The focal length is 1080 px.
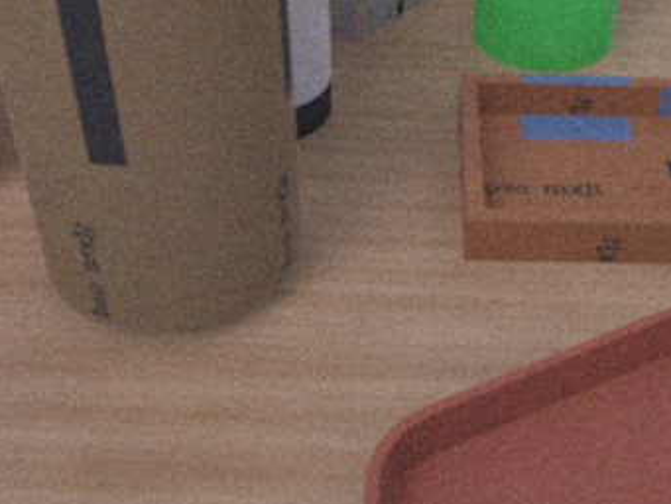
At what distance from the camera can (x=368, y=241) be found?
0.357 m

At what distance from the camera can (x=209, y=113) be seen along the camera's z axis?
27.7 cm

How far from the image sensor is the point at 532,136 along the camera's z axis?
0.394 metres

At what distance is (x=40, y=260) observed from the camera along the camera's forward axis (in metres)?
0.356

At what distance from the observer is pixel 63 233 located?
306mm

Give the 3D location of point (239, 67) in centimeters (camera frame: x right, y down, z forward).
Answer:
(-2.4, -4.7, 27.5)

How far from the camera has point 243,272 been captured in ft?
1.040

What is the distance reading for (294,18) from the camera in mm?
368

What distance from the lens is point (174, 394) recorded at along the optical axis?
311 mm

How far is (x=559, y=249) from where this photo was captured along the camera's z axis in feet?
1.123
